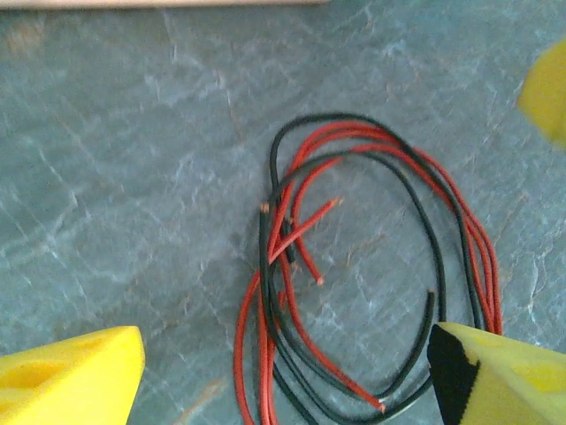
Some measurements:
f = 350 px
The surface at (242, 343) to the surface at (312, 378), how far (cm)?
About 3.7 cm.
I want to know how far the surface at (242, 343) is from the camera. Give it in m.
About 0.150 m.
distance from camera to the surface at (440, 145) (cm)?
About 22.6 cm.
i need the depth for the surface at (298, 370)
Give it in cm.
About 15.1 cm.
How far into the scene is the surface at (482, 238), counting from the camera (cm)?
About 21.6 cm.
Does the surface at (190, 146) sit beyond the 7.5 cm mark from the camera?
Yes.
